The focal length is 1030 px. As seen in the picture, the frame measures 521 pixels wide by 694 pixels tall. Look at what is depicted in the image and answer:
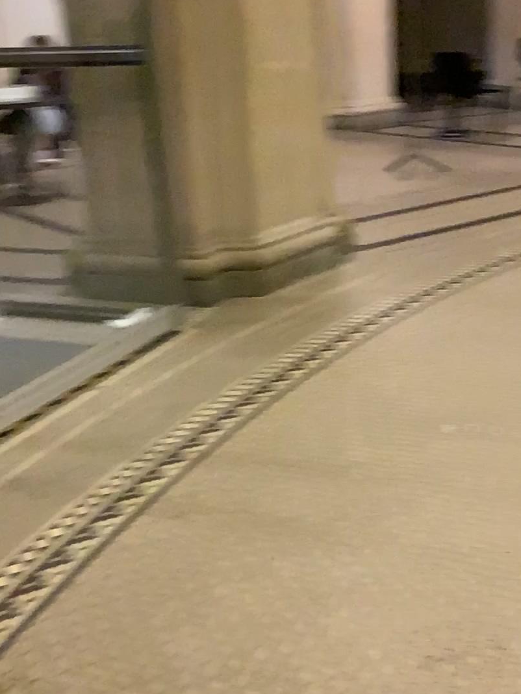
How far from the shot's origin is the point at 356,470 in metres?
3.01

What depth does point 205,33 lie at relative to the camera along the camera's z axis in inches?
185

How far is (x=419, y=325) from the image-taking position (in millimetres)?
4247

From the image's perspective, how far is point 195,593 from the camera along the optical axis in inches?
96.8

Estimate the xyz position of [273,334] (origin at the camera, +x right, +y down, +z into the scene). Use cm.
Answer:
(6, -5, 427)

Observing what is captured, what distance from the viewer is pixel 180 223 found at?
191 inches

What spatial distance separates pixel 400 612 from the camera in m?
2.32

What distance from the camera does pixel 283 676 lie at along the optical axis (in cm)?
214

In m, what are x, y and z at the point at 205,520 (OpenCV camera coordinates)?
(-0.15, 0.47, 2.80)

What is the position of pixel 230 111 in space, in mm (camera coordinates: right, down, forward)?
(-141, -1108, 4876)

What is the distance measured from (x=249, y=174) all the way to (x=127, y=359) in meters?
1.36

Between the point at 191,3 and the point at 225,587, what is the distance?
119 inches

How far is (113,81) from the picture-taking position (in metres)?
4.72

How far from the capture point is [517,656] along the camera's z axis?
2128mm

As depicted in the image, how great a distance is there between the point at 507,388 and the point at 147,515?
1.39 metres
